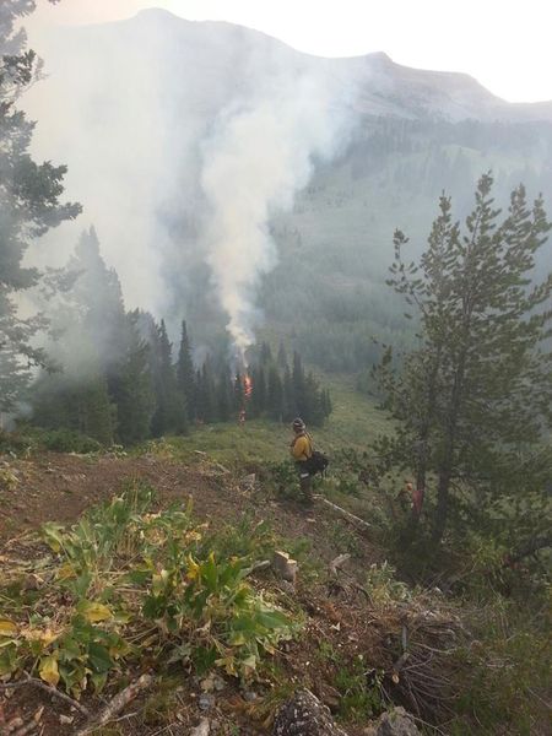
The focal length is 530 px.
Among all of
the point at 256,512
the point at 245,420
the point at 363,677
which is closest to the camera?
the point at 363,677

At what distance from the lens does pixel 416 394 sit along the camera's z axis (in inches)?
502

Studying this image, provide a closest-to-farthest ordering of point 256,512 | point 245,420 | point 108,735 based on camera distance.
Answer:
1. point 108,735
2. point 256,512
3. point 245,420

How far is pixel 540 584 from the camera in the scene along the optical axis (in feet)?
31.3

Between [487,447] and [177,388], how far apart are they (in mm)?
60641

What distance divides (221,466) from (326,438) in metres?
56.8

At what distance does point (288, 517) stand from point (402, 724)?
8.14 m

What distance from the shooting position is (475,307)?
1202cm

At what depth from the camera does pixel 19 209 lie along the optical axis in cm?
1759

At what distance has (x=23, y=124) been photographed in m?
17.5

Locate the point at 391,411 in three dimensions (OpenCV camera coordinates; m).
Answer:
(2.81, 1.05, 12.94)

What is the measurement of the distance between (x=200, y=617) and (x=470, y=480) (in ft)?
33.9

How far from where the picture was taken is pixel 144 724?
2754mm

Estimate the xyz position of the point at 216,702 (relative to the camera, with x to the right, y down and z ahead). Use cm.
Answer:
(-33, 188, 300)

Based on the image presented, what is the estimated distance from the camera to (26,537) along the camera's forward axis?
15.0 feet

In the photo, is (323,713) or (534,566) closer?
(323,713)

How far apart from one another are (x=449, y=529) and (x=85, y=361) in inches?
1264

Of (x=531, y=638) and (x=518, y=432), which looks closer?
(x=531, y=638)

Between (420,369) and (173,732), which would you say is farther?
(420,369)

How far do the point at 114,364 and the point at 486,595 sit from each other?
136ft

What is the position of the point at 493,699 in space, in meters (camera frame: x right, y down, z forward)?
(1.51, 2.31, 3.71)

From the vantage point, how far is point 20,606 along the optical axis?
3311 mm

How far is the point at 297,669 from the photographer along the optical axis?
11.5 feet
